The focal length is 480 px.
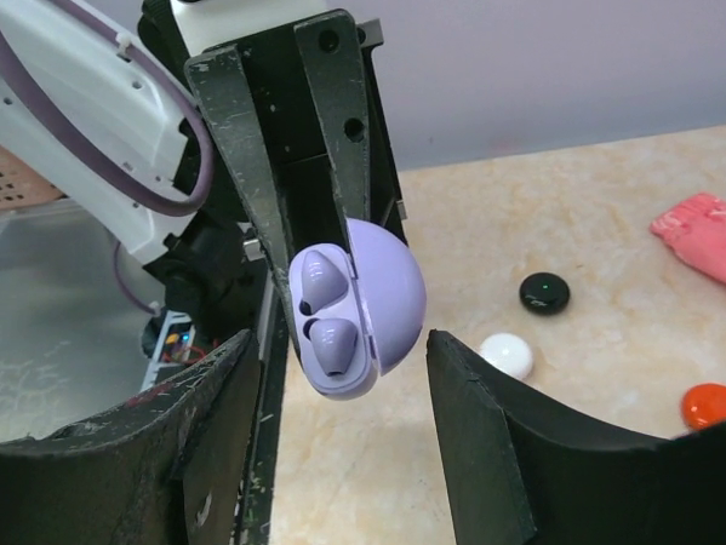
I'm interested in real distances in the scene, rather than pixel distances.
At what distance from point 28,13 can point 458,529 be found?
0.346 meters

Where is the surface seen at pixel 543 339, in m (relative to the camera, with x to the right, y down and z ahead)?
(0.174, 0.065, 0.457)

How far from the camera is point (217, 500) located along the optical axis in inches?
3.87

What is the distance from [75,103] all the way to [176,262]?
0.147m

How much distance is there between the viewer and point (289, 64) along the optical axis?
0.181 meters

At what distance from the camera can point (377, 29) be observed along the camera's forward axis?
18.5 cm

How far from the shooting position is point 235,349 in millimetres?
123

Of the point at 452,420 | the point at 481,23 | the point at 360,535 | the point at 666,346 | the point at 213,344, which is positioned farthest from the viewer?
the point at 481,23

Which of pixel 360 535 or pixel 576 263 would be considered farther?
pixel 576 263

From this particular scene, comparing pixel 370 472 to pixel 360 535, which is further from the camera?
pixel 370 472

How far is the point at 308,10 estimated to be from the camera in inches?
7.09

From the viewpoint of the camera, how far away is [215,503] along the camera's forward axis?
0.096 m

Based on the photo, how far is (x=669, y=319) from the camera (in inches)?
17.67

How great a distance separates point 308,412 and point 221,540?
356mm

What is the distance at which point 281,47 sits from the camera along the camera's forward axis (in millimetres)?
179

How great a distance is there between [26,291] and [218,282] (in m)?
0.369

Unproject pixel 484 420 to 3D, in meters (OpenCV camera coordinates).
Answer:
(0.023, 0.028, 0.088)

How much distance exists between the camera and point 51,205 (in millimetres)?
759

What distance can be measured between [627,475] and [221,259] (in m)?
0.421

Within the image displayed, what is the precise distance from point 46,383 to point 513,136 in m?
0.689

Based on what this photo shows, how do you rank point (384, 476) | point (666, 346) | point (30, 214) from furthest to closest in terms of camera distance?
point (30, 214) → point (666, 346) → point (384, 476)

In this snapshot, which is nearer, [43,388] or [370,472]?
[370,472]

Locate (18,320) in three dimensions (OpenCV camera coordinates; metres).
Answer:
(-0.436, 0.061, 0.590)
